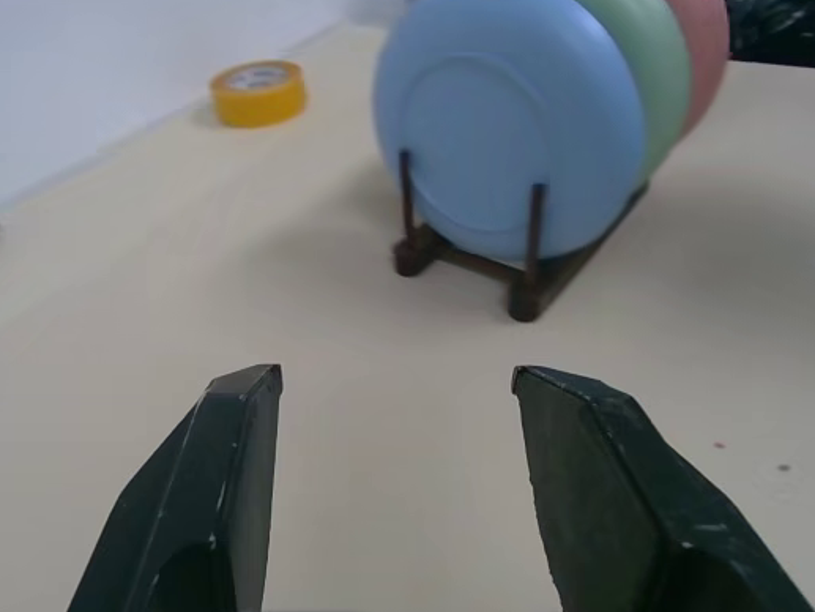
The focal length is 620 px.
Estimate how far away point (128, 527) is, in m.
0.063
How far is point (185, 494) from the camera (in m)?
0.064
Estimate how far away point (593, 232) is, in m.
0.371
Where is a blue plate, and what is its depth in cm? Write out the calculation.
Location: (508, 93)
Opposite edges: (413, 181), (615, 44)
Span in the image = sqrt((615 - 413)^2 + (181 - 44)^2) = 244 px
Actual span ≈ 13.9 cm
Distance from the camera = focal length * actual span / span in the image = 620 * 13.9 / 244 = 35.3 cm
